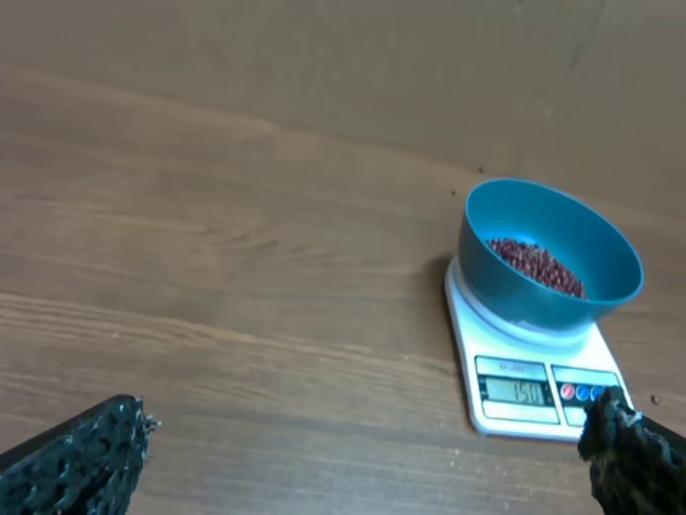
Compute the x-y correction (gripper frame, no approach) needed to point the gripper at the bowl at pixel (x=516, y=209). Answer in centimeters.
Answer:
The sideways and vertical offset from the gripper's axis to the bowl at pixel (x=516, y=209) is 15.0 centimeters to the right and 9.6 centimeters down.
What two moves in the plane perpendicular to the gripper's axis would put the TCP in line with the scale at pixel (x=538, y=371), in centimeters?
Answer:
Move the gripper 14.3 centimeters to the right and 19.2 centimeters down.
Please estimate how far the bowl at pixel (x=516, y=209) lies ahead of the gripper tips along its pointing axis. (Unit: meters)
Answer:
0.390 meters more.
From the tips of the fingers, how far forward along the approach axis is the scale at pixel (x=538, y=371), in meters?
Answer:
About 0.248 meters along the axis.
